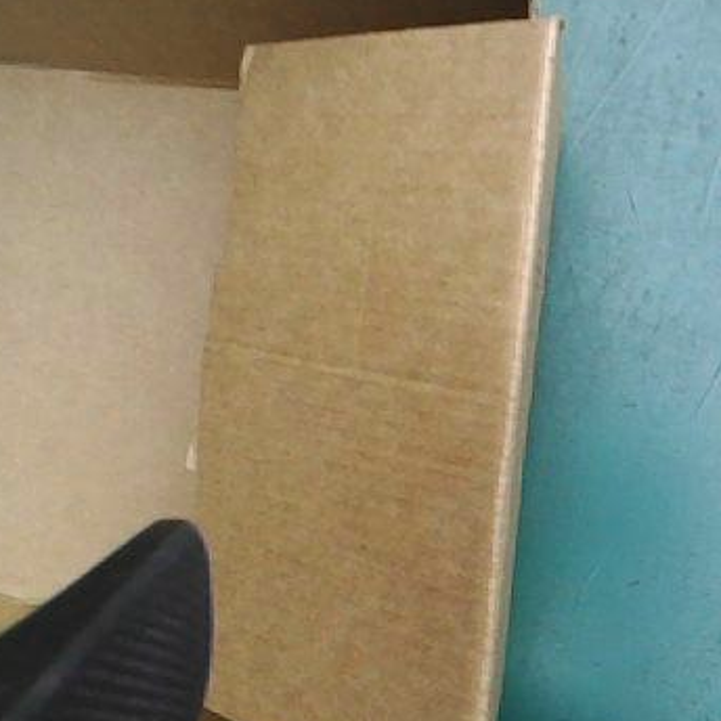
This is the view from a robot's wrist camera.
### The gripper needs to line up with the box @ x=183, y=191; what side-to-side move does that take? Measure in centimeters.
Estimate: 10.3 centimeters to the left.

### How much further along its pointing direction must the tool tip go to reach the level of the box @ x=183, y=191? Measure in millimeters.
237 millimeters more.

